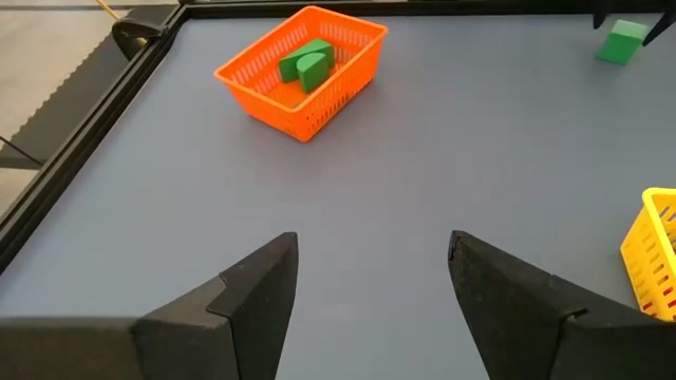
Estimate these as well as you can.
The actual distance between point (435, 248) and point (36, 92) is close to 102 in.
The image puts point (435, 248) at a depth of 11 in.
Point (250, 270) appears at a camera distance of 3 in.
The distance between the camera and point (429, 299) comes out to 10 in.
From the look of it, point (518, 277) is 3 in from the camera.
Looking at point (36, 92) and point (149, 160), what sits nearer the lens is point (149, 160).
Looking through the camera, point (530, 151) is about 12 in away.
